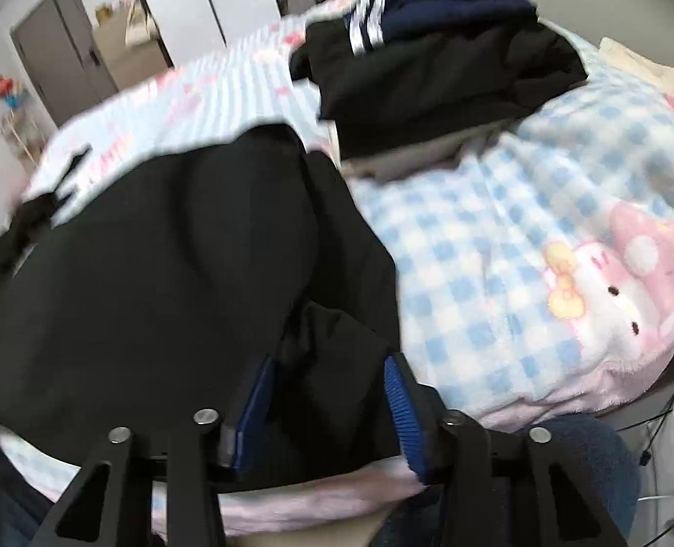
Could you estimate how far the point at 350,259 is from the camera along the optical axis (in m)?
0.206

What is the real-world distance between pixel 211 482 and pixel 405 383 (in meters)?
0.067

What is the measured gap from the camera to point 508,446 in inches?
2.50

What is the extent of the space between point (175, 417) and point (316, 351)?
8.5 cm

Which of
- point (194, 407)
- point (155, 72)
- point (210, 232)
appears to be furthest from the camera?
point (155, 72)

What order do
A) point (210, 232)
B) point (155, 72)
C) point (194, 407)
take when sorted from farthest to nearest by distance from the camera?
point (155, 72) → point (210, 232) → point (194, 407)

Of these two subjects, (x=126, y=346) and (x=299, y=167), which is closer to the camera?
(x=126, y=346)

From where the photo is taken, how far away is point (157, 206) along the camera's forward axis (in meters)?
0.187

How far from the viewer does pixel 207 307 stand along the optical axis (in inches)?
6.26

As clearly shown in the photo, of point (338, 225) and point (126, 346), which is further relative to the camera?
point (338, 225)

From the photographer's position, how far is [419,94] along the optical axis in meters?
0.217

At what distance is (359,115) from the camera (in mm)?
227

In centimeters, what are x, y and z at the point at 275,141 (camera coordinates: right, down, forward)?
(-5.0, -11.1, 23.3)

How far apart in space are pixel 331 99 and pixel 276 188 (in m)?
0.096

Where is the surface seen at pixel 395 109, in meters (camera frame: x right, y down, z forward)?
(0.050, -0.137, 0.224)

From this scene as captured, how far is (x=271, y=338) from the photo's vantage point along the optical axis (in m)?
0.148

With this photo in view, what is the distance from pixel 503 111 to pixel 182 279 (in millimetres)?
306

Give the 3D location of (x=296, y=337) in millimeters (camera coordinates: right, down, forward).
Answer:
(-20, 32, 149)

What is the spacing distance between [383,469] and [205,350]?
121 millimetres

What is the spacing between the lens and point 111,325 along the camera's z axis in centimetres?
14.9

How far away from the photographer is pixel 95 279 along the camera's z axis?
16.2 cm

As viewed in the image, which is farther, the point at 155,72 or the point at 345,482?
the point at 155,72

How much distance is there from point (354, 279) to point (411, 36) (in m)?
0.226
